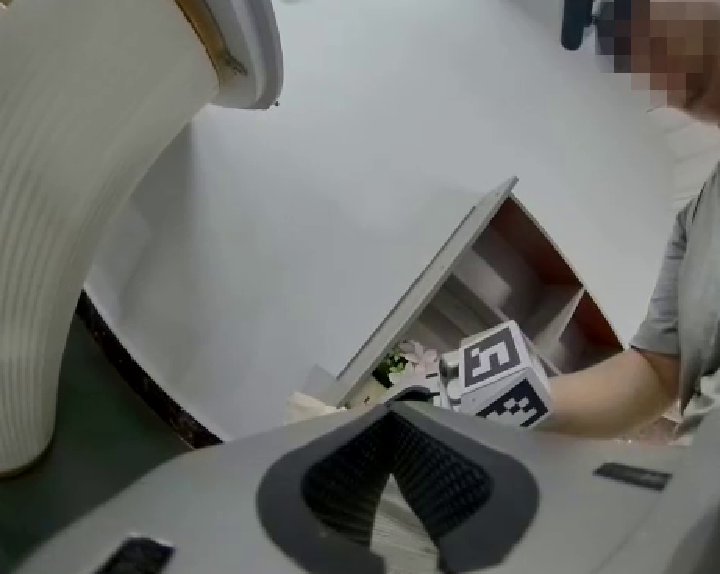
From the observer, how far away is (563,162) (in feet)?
1.868

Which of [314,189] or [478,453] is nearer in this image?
[478,453]

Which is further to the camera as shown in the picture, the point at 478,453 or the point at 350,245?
the point at 350,245

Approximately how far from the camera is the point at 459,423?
0.081 metres

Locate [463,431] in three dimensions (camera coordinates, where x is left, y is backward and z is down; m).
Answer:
(-0.037, -0.073, 0.053)

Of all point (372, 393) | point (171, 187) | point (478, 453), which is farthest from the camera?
point (171, 187)

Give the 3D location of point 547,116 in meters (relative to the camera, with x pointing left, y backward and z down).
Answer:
(-0.634, -0.562, -0.597)

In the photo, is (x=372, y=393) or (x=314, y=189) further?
(x=314, y=189)

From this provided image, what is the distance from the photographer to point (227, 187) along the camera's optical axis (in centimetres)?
50.0

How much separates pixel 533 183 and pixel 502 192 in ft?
0.926

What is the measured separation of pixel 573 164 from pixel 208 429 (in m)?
1.377

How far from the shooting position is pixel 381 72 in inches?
20.42

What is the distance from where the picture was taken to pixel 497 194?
17.38 inches

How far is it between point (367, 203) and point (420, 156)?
0.189m

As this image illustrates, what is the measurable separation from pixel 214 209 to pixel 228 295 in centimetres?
20.6

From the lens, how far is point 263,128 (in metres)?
0.502

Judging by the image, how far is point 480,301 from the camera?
0.425 metres

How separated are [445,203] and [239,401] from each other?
0.700m

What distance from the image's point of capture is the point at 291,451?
2.57 inches

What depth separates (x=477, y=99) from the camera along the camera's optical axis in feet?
1.778

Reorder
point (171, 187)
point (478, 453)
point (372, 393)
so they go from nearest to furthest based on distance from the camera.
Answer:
point (478, 453)
point (372, 393)
point (171, 187)

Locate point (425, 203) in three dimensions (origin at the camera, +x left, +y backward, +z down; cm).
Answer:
(-15.7, -53.8, -20.3)

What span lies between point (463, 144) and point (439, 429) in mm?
685
